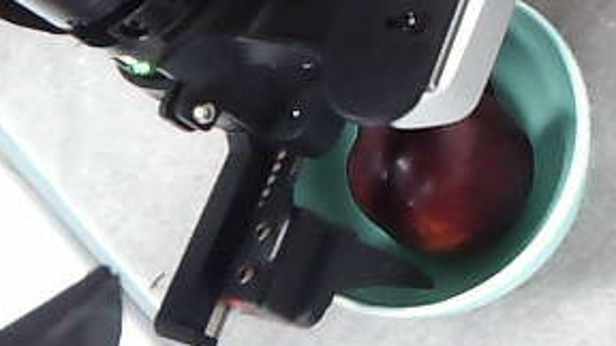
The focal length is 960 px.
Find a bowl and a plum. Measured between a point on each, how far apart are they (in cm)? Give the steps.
Bowl: at (561, 133), depth ≈ 31.5 cm
Plum: at (441, 178), depth ≈ 30.6 cm
Difference in the image plane ≈ 4.2 cm
Depth difference = 31.5 - 30.6 = 0.9 cm
Distance = √(difference in the image plane² + depth difference²) = √(4.2² + 0.9²) = 4.3 cm
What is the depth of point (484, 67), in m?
0.193
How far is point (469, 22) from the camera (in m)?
0.186
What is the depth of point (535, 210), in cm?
32.3
